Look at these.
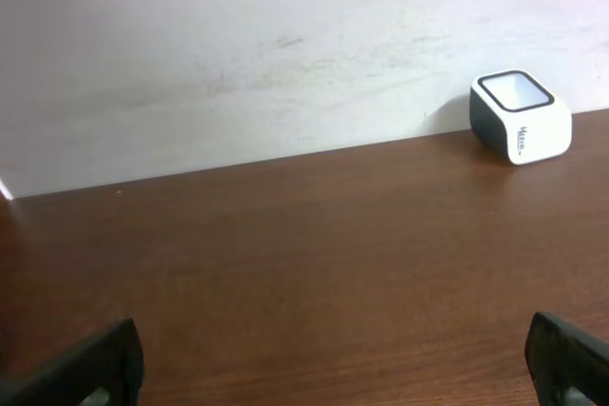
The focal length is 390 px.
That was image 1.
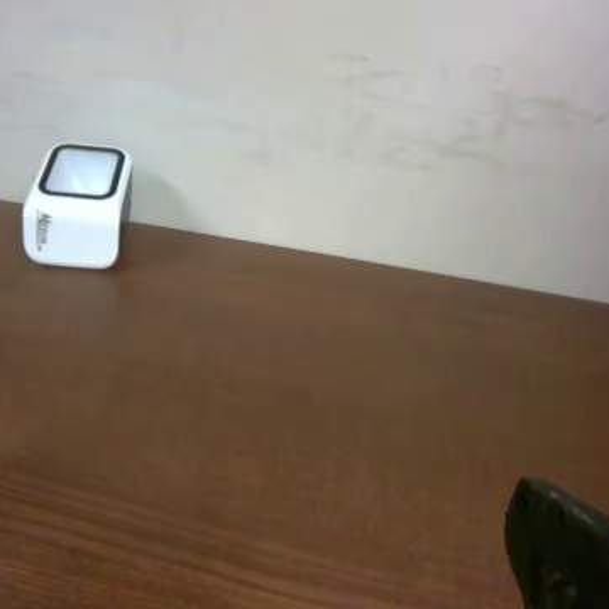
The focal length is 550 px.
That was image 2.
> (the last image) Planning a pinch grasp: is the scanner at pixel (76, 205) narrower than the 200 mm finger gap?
yes
